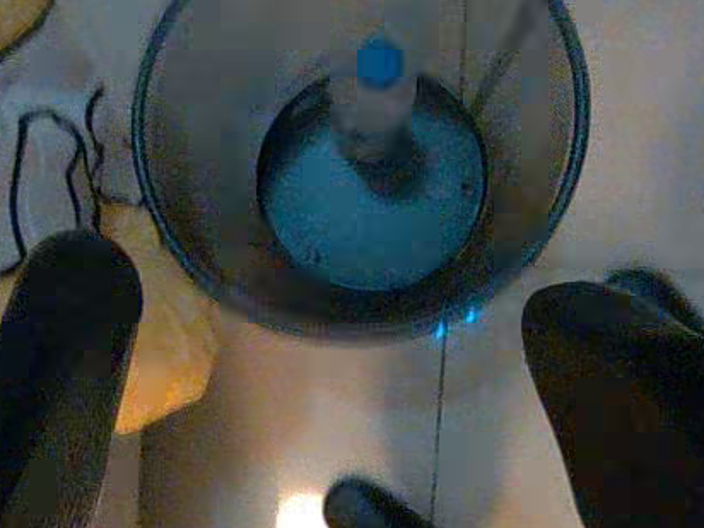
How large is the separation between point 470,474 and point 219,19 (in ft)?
1.389

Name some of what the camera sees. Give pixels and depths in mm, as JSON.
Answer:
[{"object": "small bin", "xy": [241, 294], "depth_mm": 393}, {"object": "bottle", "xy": [376, 106], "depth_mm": 447}]

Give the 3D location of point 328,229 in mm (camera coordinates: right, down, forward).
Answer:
(-21, -30, 600)

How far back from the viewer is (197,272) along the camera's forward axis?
379 mm

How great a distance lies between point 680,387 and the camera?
7.9 cm

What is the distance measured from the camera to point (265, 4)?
17.87 inches

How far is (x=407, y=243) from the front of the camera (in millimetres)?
594

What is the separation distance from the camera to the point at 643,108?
616mm

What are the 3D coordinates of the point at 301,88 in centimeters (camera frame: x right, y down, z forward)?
(-4.3, -15.0, 58.8)

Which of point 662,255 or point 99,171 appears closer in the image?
point 99,171

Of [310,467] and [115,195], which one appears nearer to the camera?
[115,195]

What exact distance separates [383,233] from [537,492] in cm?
25.4

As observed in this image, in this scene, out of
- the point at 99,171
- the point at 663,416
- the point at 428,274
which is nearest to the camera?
the point at 663,416

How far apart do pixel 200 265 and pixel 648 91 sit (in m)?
0.435

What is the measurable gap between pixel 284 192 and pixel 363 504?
0.274 m

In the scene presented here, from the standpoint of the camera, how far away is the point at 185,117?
447mm

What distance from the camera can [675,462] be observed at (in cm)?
7.6

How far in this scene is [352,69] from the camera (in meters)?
0.425
